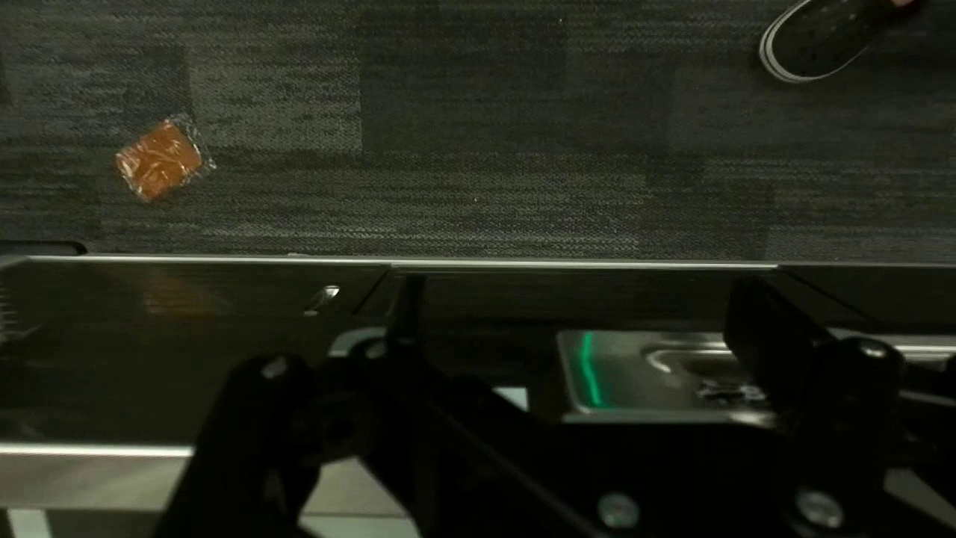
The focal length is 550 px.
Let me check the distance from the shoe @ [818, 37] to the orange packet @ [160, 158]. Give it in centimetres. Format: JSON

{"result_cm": 111.0}

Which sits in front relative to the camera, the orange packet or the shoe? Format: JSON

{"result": "shoe"}

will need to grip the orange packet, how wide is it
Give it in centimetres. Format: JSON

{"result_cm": 10.9}

